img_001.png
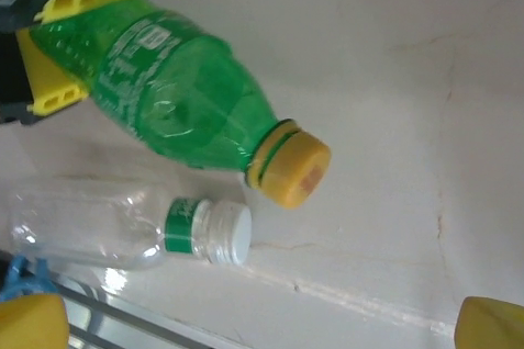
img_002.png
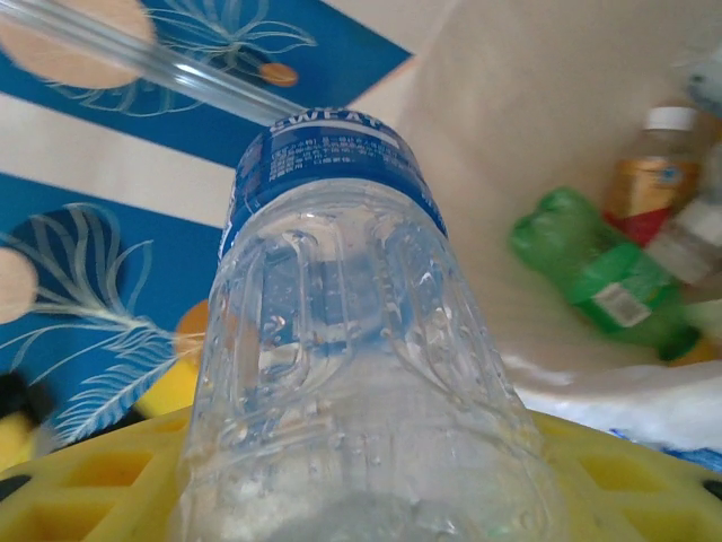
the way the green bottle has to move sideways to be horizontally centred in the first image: right.
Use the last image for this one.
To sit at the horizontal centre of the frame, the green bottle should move left.
